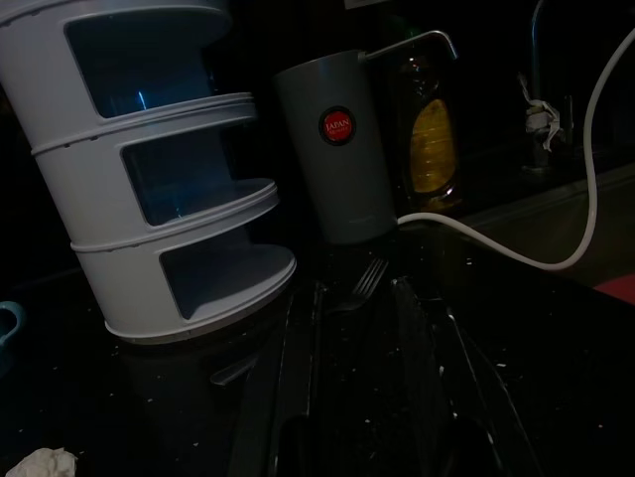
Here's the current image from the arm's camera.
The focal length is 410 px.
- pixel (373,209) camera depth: 55.1 cm
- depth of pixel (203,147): 54.9 cm
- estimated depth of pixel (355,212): 54.6 cm
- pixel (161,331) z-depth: 40.5 cm
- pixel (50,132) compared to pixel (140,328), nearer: pixel (50,132)
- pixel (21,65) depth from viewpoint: 34.1 cm
